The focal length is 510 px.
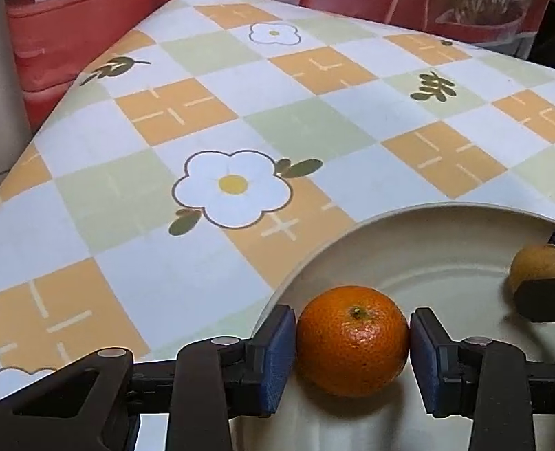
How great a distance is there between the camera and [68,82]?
2.011ft

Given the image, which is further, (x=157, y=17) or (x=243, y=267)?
(x=157, y=17)

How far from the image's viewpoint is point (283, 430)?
0.152m

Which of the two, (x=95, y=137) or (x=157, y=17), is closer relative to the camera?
(x=95, y=137)

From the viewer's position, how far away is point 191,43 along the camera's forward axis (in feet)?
1.148

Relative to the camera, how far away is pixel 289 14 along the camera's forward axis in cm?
40.4

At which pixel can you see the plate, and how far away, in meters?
[428,227], 0.208 meters

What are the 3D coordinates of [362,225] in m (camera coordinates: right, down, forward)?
(0.033, 0.000, 0.198)

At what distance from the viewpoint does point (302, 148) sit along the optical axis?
275mm

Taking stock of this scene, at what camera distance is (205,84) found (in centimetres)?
31.2

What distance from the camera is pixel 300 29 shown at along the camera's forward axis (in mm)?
383

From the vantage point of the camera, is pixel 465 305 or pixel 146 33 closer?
pixel 465 305

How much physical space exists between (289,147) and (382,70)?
4.79 inches

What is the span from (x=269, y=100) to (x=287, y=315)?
0.624 feet

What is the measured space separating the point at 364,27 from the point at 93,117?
23.9 cm

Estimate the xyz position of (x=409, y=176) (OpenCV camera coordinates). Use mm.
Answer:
(70, -26, 266)

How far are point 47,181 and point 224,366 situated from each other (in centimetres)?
17.5

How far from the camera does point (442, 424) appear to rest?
0.165 metres
